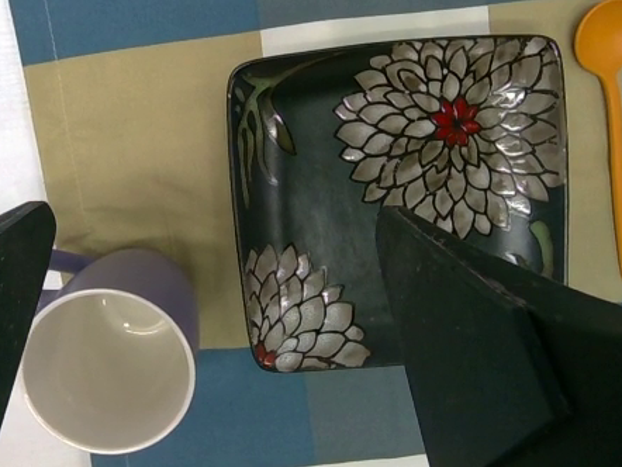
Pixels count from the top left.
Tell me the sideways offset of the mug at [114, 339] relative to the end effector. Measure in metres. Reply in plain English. The side-to-side move that centers the gripper on the mug at [114, 339] is 0.068 metres to the left.
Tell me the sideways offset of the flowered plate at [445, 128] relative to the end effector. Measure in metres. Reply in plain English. The side-to-side move that centers the gripper on the flowered plate at [445, 128] is 0.130 metres to the right.
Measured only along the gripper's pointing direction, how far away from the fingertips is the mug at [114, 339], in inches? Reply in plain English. In the gripper's forward direction, the gap from the tips to the mug at [114, 339] measures 1.7 inches.
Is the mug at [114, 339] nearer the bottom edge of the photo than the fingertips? Yes.
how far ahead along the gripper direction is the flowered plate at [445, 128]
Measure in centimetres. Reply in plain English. The gripper's remaining advance to be level with the flowered plate at [445, 128] is 13.7 centimetres.
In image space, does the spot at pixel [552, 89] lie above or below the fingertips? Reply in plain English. The spot at pixel [552, 89] appears above the fingertips in the camera image.
